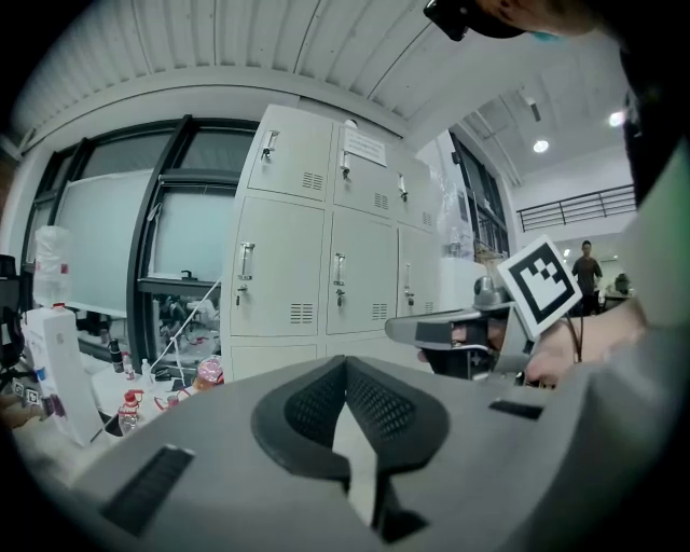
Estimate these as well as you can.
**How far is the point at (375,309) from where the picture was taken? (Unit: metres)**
Roughly 0.598 m

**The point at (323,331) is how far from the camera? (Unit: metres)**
Roughly 0.514 m

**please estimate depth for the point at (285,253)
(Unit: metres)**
Roughly 0.477 m

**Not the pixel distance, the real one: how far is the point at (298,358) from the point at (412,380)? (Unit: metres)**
Roughly 0.488 m

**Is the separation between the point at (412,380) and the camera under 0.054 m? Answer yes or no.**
No

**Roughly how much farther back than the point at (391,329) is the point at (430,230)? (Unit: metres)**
Roughly 0.600 m

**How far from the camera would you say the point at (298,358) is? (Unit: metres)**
Roughly 0.474 m

